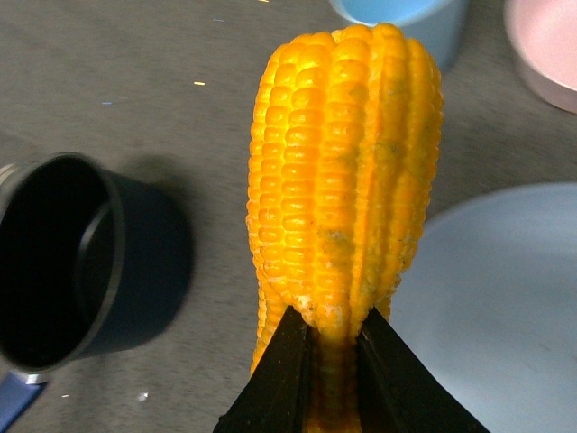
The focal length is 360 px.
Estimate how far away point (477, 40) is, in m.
0.241
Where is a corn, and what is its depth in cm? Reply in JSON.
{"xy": [345, 131], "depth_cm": 8.1}
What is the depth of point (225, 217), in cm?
30.6
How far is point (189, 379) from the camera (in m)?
0.293
